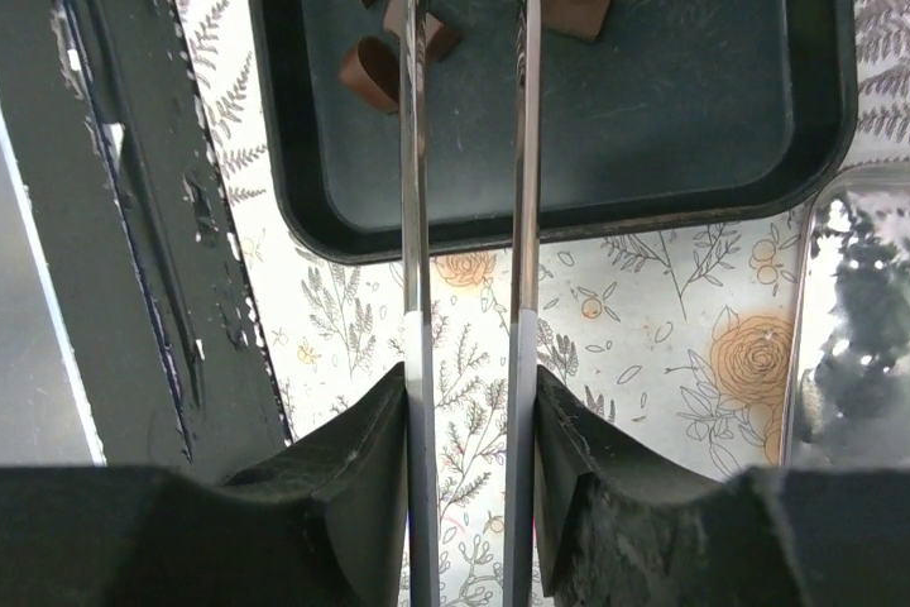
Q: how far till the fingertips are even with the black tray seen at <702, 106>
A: ~13.5cm
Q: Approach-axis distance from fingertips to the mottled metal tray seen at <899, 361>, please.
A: ~4.7cm
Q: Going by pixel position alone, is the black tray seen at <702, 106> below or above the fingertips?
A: above
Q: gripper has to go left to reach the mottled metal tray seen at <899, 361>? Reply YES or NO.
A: NO
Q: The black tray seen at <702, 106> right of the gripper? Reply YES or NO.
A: YES
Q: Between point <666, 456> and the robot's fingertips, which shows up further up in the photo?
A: the robot's fingertips
